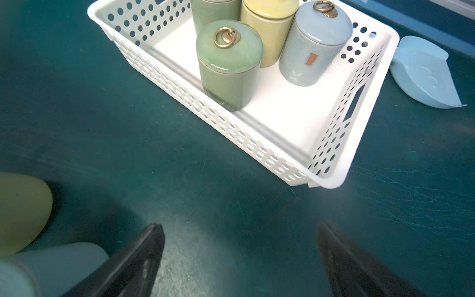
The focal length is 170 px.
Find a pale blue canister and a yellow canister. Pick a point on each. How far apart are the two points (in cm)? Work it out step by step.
Pale blue canister: at (320, 33), depth ≈ 21.9 cm
Yellow canister: at (268, 15), depth ≈ 22.3 cm
Difference across the image ≈ 7.3 cm
Depth difference = 22.3 - 21.9 = 0.4 cm
Straight-line distance = √(difference across the image² + depth difference²) = √(7.3² + 0.4²) = 7.3 cm
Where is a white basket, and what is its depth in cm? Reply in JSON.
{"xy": [294, 129], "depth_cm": 27.0}
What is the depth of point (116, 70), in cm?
27.4
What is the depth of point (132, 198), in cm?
21.0
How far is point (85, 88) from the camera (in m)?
0.26
